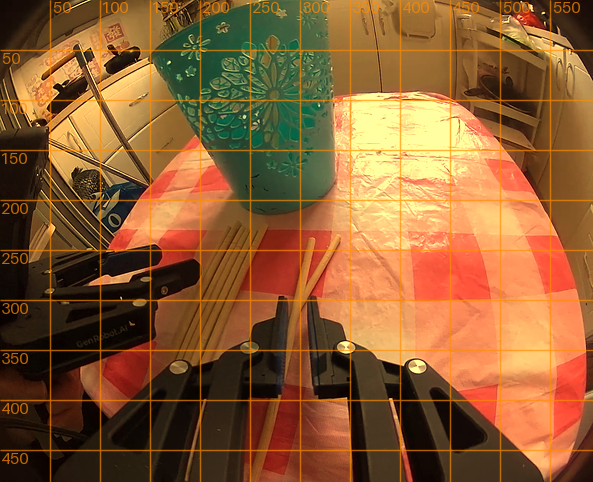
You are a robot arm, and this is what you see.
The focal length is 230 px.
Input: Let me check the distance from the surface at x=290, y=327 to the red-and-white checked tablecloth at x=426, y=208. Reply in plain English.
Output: About 13.8 cm.
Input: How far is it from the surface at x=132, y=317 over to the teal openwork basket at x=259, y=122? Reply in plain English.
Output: I get 12.5 cm.
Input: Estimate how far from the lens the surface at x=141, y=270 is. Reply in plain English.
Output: Maybe 19.2 cm.
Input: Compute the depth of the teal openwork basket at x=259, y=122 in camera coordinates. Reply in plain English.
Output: 12.3 cm, roughly.
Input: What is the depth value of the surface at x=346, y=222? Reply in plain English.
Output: The camera is 17.2 cm from the surface at x=346, y=222.
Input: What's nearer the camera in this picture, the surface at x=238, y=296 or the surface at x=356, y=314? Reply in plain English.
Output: It looks like the surface at x=356, y=314 is nearer.
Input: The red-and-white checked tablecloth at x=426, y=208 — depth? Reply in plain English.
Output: I'd say 16.2 cm.
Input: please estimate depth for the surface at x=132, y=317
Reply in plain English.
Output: 7.5 cm, roughly.
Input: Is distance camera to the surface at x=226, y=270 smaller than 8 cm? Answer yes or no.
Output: No
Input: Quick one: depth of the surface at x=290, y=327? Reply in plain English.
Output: Maybe 13.1 cm.
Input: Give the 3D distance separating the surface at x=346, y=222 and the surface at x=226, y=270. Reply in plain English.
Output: It's about 9.9 cm.
